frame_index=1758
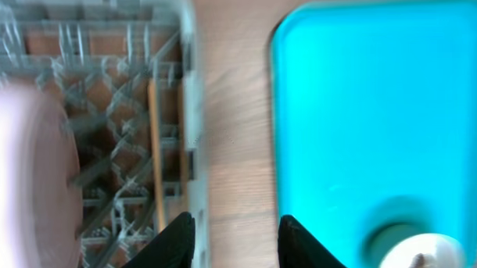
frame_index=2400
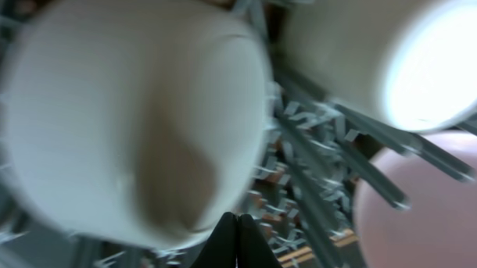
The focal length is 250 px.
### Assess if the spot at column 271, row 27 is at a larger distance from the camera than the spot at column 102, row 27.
Yes.

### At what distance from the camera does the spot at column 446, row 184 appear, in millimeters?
About 205 mm.

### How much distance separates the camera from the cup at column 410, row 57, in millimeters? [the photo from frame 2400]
About 87 mm.

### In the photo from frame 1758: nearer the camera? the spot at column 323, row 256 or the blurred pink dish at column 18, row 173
The spot at column 323, row 256.

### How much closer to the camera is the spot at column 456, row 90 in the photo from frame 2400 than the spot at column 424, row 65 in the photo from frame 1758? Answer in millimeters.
235 mm.

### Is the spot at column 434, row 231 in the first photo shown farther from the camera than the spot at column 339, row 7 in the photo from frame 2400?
Yes.

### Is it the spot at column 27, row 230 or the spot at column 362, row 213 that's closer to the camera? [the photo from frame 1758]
The spot at column 27, row 230.

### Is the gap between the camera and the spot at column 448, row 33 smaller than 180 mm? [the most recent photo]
Yes.

